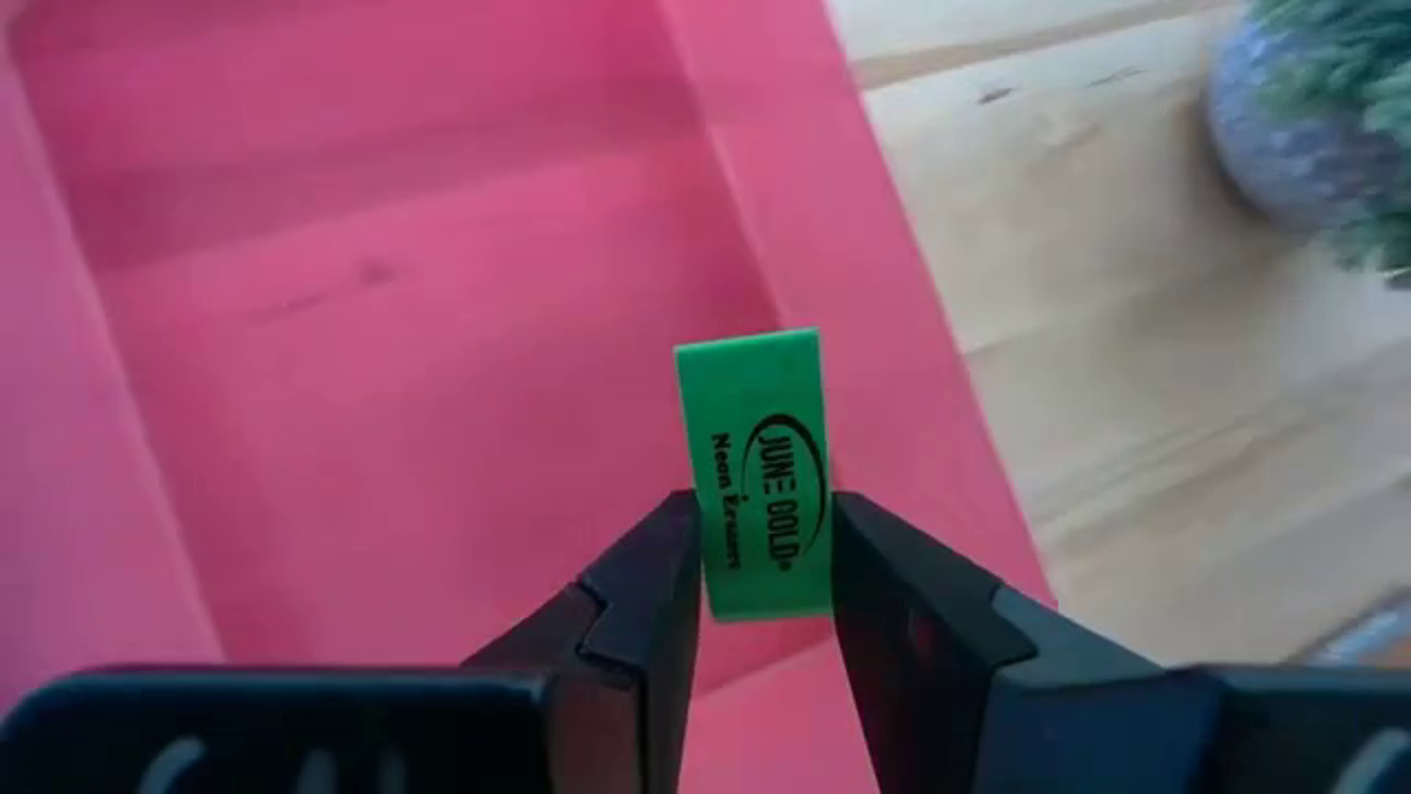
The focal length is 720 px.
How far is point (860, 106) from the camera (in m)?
0.23
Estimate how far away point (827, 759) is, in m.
0.20
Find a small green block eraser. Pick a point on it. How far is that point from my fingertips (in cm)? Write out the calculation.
Where the fingertips would meet: at (776, 528), depth ≈ 11.0 cm
Small green block eraser: at (752, 442), depth ≈ 10.0 cm
Forward = object depth - fingertip depth = 10.0 - 11.0 = -1.0 cm
Right of the fingertips ≈ -0.4 cm
Down from the fingertips ≈ -1.4 cm
Distance = √(forward² + right² + down²) = √((-1.0)² + (-0.4)² + (-1.4)²) = 1.8 cm
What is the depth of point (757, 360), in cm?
9.9
